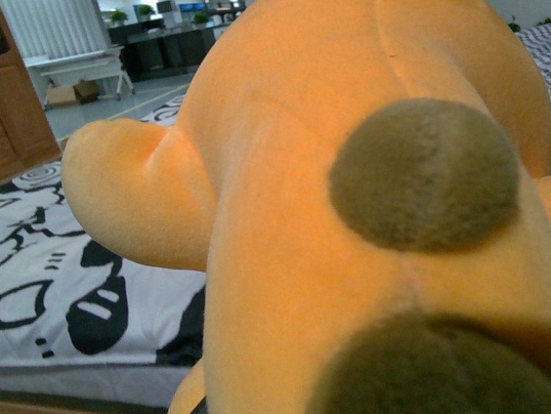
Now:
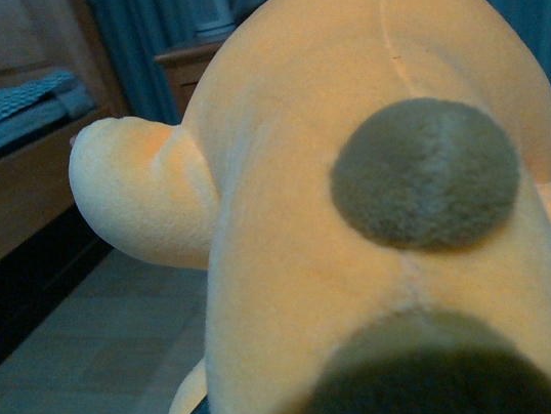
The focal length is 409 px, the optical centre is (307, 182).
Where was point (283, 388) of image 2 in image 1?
moved
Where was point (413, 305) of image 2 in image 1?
moved
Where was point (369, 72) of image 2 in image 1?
moved
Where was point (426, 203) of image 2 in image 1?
moved
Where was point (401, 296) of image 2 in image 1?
moved
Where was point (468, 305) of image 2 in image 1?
moved
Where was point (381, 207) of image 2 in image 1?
moved
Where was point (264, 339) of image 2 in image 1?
moved
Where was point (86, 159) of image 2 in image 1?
moved
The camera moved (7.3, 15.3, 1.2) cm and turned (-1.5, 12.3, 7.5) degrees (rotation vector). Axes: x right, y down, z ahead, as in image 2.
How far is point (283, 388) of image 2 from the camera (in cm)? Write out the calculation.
In image 1: it moved, so can't triangulate
Depth ≈ 7.0 cm
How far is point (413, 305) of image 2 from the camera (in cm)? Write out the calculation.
In image 1: it moved, so can't triangulate
Depth ≈ 6.7 cm
